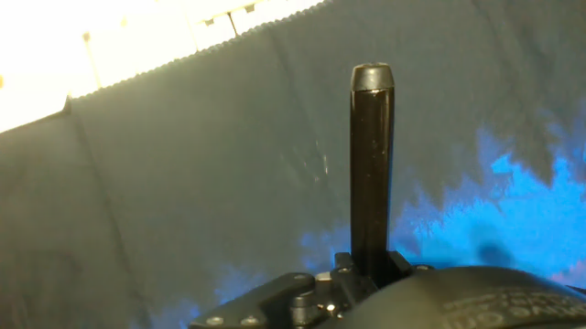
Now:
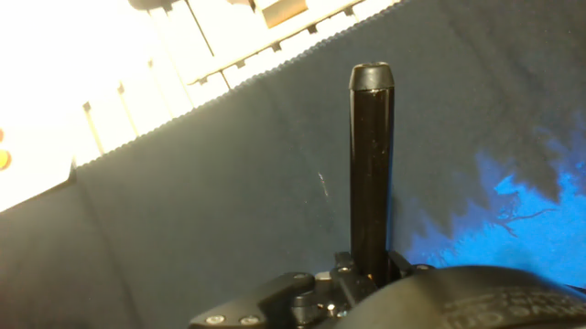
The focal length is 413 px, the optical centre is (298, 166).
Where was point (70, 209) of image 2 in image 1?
[62, 141]
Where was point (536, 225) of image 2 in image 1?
[525, 206]
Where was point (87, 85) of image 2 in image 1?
[89, 15]
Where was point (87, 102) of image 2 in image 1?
[87, 33]
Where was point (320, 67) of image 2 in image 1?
[331, 23]
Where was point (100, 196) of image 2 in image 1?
[94, 130]
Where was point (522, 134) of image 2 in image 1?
[525, 115]
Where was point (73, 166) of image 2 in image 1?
[69, 98]
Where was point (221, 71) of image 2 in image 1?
[228, 14]
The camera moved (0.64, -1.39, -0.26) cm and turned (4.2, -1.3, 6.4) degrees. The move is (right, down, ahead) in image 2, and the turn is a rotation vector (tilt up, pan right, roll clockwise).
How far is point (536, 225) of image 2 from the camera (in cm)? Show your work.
Same point in image 1: (525, 206)
Lens distortion: small
Without the rotation = (525, 206) rotated by (-4.2, 1.3, -6.4) degrees = (544, 211)
Disparity in y = 211 - 225 = -14 px
Pixels from centre = 211 - 166 = 45 px
Depth = (focal length * move down - pixels from centre * move ahead) / disparity = (413 * (-1.39) - 45 * (-0.26)) / (-14) = (-574.07 - (-11.7)) / (-14) = -562.37 / (-14) = 40.2 cm
